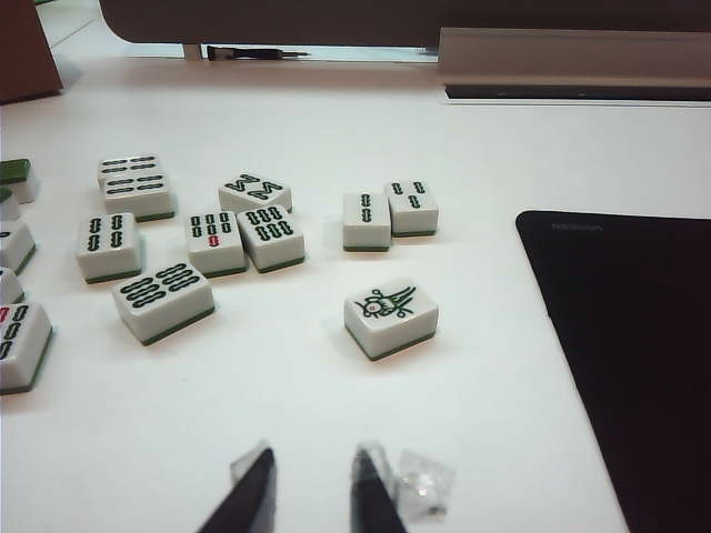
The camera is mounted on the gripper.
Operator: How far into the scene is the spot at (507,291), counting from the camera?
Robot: I'd say 31.5 centimeters.
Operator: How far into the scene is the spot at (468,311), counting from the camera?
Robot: I'd say 30.0 centimeters.
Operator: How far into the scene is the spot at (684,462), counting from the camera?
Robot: I'd say 22.3 centimeters.
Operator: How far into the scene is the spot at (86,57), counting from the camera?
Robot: I'd say 66.6 centimeters.
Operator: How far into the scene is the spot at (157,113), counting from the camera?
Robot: I'd say 52.5 centimeters.
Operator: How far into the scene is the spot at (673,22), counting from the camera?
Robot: I'd say 65.7 centimeters.
